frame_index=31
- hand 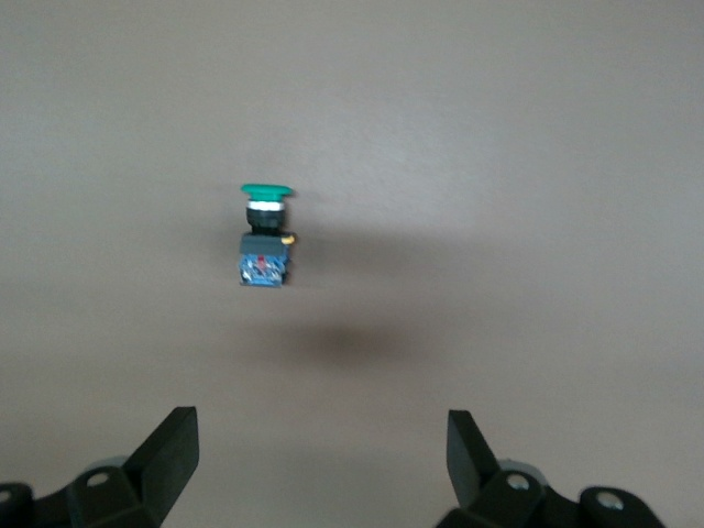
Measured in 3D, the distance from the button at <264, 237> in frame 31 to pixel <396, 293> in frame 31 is 4.6 inches.
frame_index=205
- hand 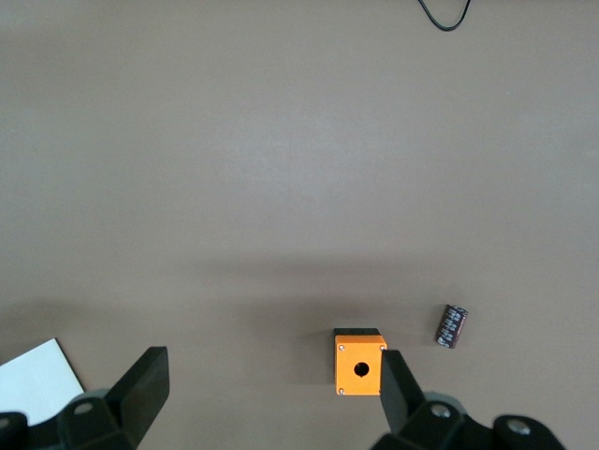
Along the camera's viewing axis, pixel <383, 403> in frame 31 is 14.7 inches out.
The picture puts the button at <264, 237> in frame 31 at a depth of 13.0 inches.
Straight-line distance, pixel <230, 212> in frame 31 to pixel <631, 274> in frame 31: 13.2 inches.
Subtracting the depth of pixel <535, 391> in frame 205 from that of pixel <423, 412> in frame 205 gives -19.1 inches.
